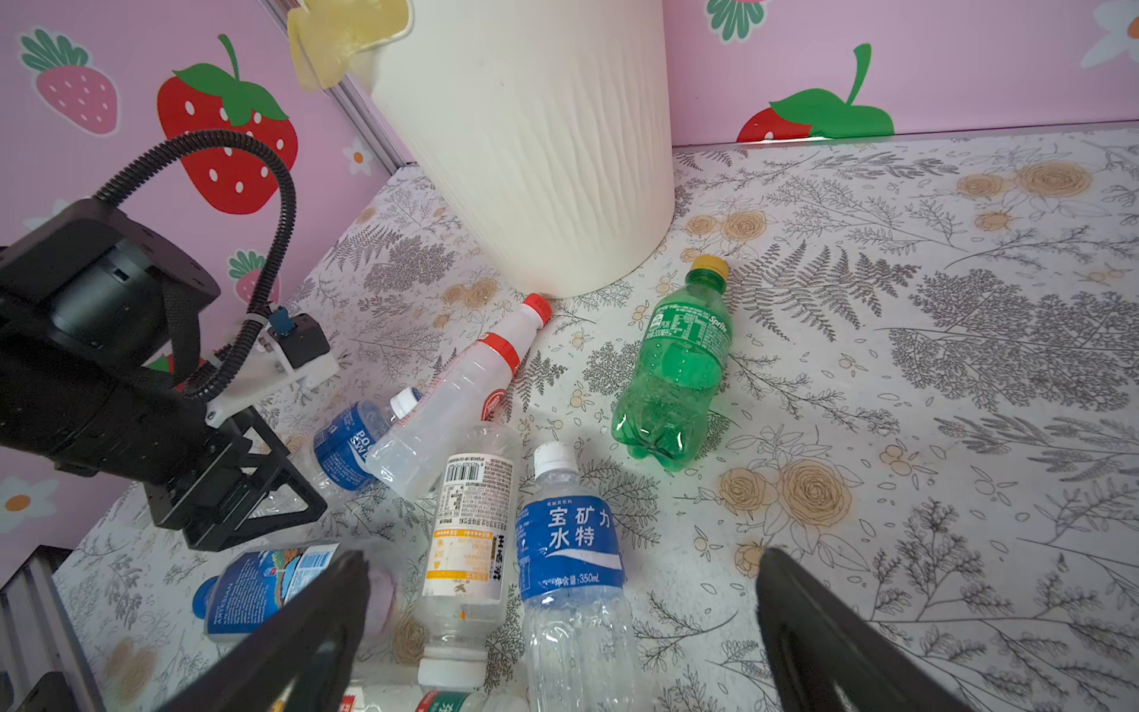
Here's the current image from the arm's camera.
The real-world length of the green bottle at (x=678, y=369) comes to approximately 159 mm.
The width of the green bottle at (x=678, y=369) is 59 mm.
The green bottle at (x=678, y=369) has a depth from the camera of 265 mm.
